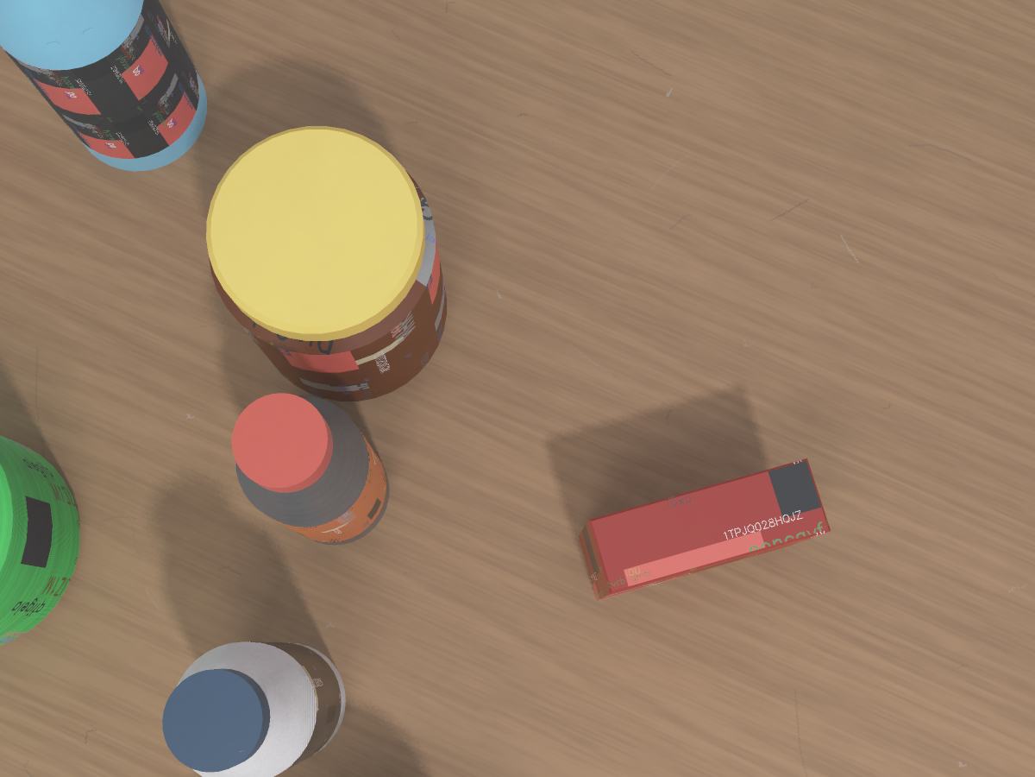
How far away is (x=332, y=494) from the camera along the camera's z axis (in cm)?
44.1

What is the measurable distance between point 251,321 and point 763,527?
0.196 m

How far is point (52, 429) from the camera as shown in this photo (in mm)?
552

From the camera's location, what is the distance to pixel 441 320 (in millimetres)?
536

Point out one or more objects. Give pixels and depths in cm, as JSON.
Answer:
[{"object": "jar", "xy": [329, 262], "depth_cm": 44.7}]

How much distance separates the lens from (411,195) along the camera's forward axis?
1.483 ft

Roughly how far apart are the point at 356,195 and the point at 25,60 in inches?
5.20

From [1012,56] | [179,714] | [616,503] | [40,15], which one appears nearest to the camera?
[179,714]

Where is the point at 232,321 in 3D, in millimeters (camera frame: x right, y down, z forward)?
(-121, -28, 561)

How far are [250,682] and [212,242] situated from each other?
0.148 m

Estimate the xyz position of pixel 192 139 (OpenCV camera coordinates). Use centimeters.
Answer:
(-14.1, -10.8, 57.3)

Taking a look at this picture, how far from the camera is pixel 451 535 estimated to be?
545 mm

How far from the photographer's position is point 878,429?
0.555 meters

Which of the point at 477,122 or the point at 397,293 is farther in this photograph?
the point at 477,122

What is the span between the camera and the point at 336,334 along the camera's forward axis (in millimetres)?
449

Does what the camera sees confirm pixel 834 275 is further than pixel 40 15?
Yes

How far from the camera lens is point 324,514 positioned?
0.448 meters
